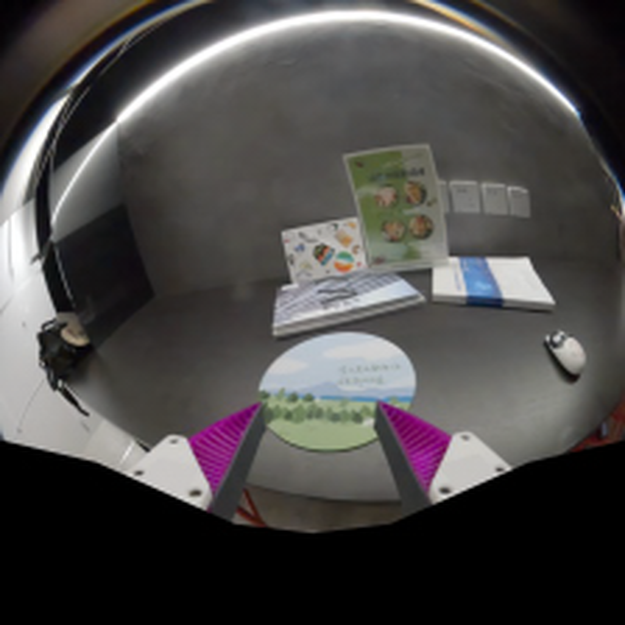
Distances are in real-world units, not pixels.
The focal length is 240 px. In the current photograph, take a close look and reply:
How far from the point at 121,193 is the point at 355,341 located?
3.705 ft

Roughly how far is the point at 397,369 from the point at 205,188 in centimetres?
75.3

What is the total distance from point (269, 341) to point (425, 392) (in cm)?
29.2

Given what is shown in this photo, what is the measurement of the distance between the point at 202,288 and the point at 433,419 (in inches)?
34.12

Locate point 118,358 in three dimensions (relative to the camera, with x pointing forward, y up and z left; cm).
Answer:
(52.0, -13.4, 55.7)

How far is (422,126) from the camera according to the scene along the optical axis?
450 mm

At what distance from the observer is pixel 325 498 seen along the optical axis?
18.4 centimetres

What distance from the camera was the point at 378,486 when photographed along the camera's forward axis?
0.597ft

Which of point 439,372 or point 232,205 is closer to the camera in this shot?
point 439,372

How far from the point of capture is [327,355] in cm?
37.7

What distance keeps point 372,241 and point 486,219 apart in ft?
1.193

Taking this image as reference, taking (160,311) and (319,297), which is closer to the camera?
(319,297)

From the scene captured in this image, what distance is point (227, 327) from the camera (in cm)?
53.9

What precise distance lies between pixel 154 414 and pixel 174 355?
0.181 m

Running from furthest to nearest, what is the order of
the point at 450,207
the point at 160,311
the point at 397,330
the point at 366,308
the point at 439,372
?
the point at 160,311
the point at 450,207
the point at 366,308
the point at 397,330
the point at 439,372

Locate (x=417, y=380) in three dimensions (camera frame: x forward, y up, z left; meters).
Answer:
(0.294, -0.091, -0.138)

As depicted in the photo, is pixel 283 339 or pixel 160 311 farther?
pixel 160 311

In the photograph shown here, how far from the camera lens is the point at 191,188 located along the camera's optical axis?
0.668 m

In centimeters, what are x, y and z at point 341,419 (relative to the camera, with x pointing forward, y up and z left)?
(26.5, -12.7, -3.4)

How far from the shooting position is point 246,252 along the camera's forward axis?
74.6 cm

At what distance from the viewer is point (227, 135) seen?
0.562m

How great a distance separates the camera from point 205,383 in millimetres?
377

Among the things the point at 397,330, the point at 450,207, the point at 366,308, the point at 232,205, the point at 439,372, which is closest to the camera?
the point at 439,372
